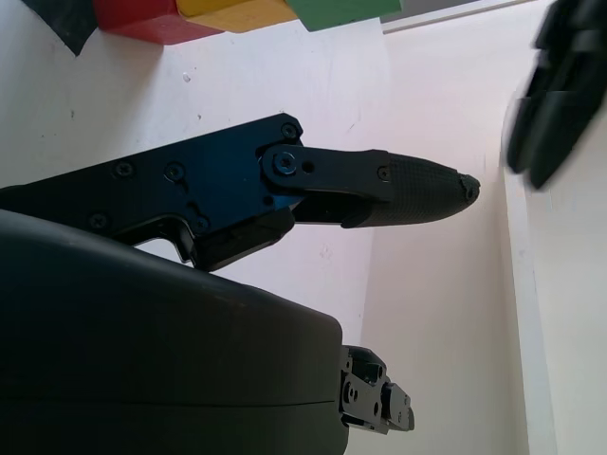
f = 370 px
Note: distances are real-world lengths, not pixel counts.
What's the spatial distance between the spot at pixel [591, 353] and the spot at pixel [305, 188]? 61.1 centimeters
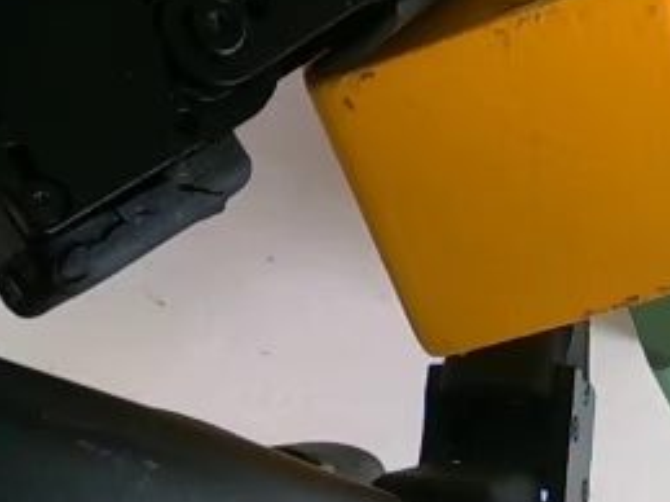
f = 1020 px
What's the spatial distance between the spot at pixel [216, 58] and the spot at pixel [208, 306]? 16.8 centimeters
